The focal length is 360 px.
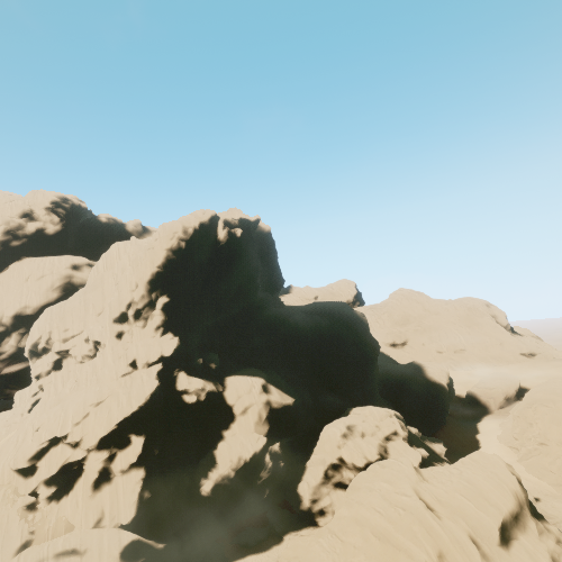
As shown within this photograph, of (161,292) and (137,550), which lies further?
(161,292)

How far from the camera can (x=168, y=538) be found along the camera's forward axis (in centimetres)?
3651

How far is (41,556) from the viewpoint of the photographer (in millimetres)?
31232

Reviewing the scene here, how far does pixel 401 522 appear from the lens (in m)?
23.3

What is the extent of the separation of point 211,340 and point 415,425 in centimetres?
4024

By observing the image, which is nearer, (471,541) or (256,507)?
(471,541)

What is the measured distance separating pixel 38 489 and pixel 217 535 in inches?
821

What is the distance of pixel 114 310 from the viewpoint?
50.4 metres

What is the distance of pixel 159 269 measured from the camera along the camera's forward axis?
1888 inches

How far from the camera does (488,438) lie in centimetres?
6090

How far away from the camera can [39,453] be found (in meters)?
38.9

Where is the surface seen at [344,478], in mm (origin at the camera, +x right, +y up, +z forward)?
(7535, -23960, 42320)

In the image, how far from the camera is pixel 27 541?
33248mm

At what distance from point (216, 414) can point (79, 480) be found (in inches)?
663

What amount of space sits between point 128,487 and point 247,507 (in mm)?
13928

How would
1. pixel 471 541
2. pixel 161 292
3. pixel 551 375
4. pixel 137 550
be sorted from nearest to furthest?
pixel 471 541 → pixel 137 550 → pixel 161 292 → pixel 551 375

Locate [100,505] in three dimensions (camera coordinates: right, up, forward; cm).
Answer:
(-1920, -2390, 3520)

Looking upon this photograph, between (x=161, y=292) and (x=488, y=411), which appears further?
(x=488, y=411)

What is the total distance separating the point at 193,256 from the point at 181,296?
20.5 feet

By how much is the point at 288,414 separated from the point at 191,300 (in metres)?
21.0

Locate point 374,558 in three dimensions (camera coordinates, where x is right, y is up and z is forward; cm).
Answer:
(597, -1787, 2228)

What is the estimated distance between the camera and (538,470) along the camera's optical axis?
158 ft

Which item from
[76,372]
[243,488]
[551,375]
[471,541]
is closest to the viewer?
[471,541]
